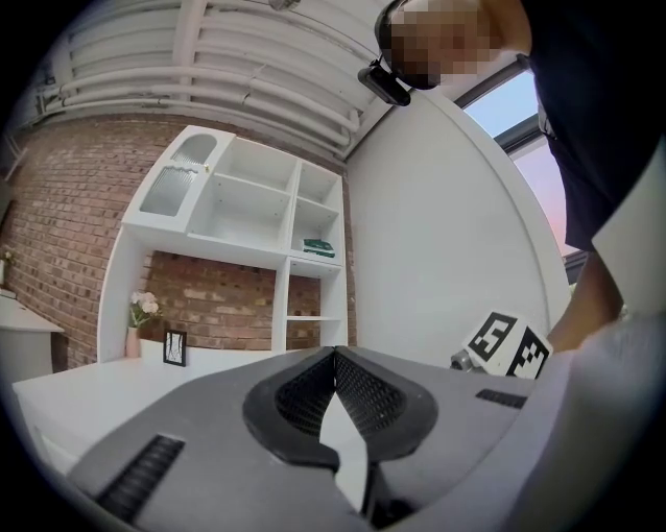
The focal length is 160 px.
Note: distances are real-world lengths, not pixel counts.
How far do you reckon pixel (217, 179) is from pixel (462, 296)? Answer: 123.1 cm.
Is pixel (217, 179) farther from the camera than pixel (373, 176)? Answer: No.
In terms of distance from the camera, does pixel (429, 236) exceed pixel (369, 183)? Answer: No.
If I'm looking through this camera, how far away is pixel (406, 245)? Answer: 85.7 cm.
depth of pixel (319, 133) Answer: 115.7 cm.
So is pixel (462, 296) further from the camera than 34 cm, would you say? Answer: Yes.
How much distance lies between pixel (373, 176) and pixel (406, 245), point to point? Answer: 71.9 cm.
